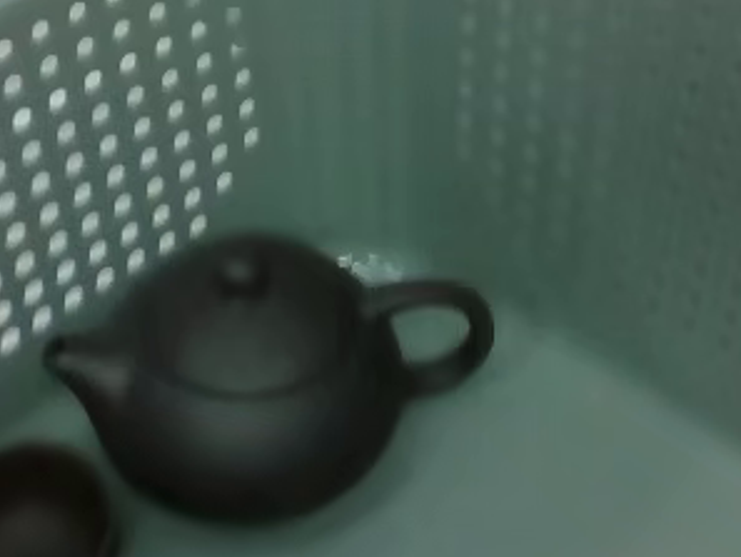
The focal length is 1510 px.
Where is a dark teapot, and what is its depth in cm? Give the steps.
Position in the image: (248, 380)
Opposite edges: (121, 469), (388, 285)
Size in the image = √((388 − 121)² + (469 − 285)²) = 324 px
True size ≈ 8.9 cm
Depth = focal length × true size / size in the image = 1510 × 8.9 / 324 = 41.5 cm
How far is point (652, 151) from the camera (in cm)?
37.8
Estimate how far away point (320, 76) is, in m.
0.432
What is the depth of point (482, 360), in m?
0.437
